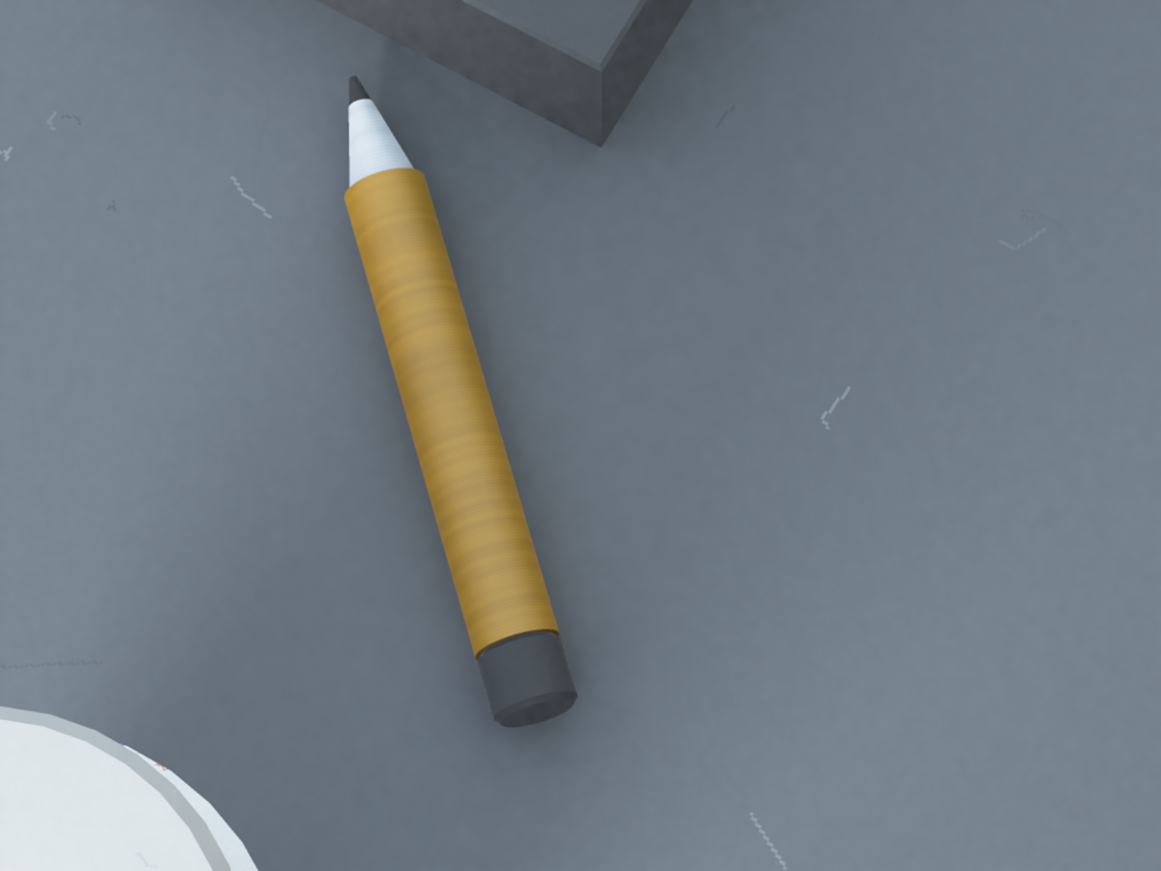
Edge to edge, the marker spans 1.4 centimetres.
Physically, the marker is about 11.8 centimetres in length.
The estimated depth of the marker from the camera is 54.0 centimetres.
